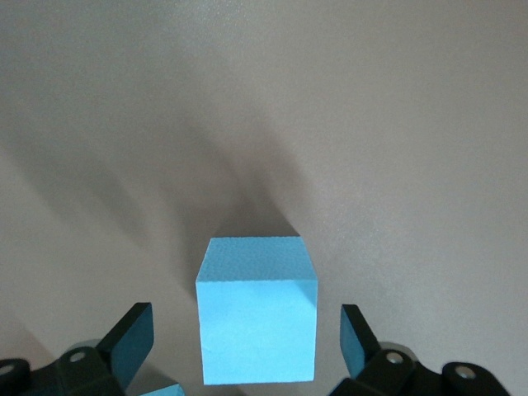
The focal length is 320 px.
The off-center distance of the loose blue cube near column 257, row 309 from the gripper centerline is 0.6 cm right.
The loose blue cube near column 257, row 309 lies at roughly 15.8 cm from the camera.
